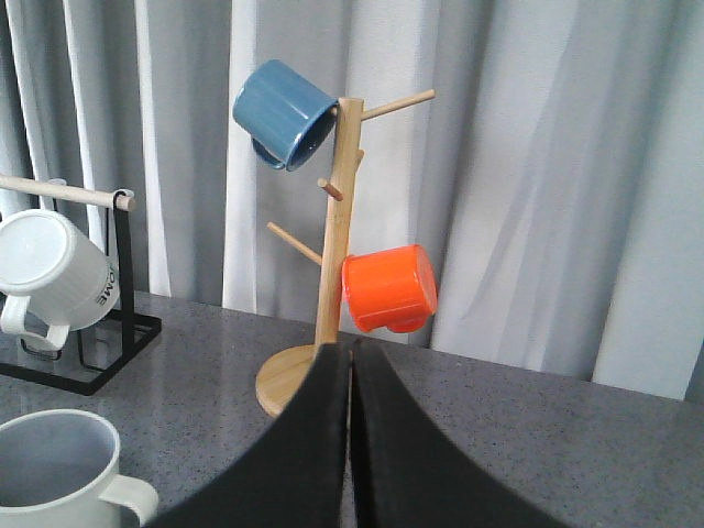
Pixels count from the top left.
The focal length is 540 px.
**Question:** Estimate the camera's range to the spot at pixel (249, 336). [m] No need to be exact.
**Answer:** Its depth is about 0.64 m.

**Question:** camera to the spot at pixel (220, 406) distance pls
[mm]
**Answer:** Roughly 516 mm from the viewpoint.

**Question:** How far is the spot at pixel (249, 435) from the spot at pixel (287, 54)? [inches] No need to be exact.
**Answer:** Around 15 in.

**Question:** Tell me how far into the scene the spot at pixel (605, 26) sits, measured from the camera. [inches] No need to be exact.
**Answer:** The camera is 20 in from the spot at pixel (605, 26).

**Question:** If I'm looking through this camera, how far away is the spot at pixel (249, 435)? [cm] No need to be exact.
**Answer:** Estimated at 48 cm.

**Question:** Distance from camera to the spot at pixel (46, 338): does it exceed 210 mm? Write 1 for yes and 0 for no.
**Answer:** 1

